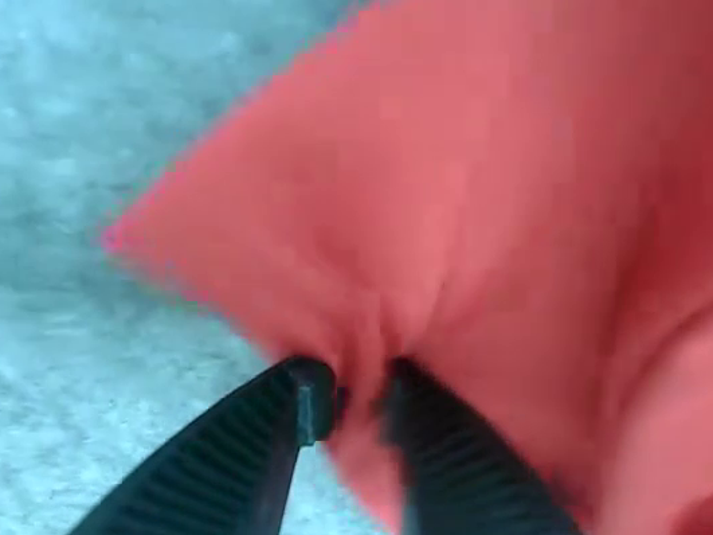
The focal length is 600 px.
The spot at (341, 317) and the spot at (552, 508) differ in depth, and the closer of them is the spot at (552, 508).
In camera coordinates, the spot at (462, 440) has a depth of 100mm.
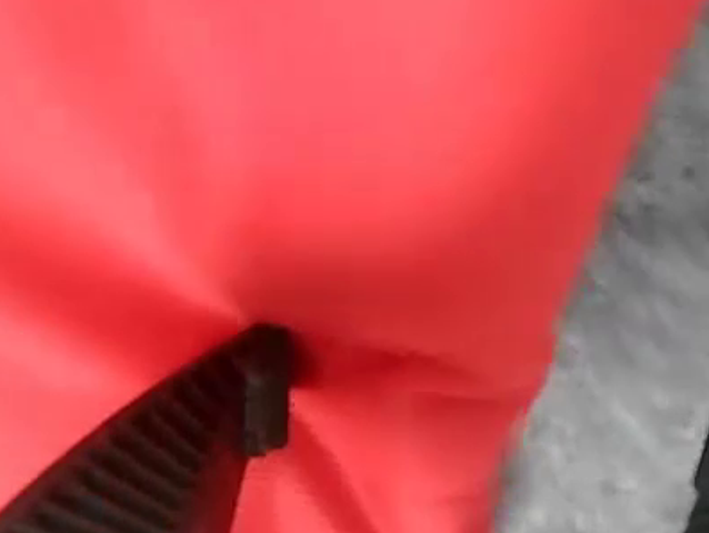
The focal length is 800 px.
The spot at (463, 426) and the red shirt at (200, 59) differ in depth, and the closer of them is the red shirt at (200, 59).
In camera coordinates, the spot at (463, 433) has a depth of 137mm.
